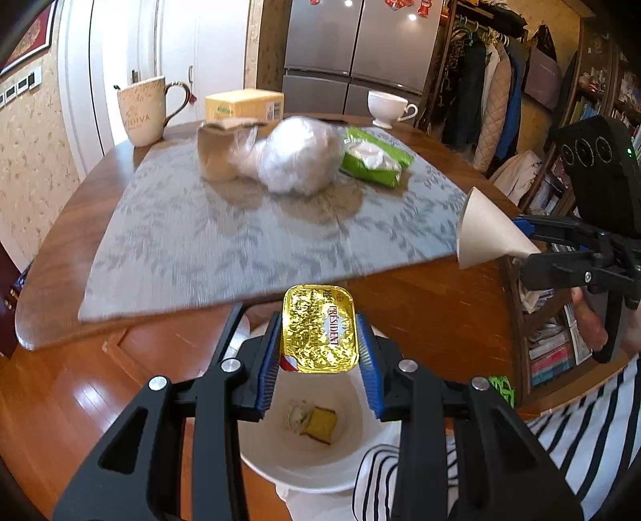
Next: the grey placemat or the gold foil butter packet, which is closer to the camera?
The gold foil butter packet

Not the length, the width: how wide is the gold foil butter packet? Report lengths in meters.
0.033 metres

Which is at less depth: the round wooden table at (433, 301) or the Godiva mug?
The round wooden table

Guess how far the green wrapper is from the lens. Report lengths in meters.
0.238 metres

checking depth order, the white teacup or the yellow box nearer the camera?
The yellow box

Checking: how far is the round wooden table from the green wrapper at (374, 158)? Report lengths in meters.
0.158 metres

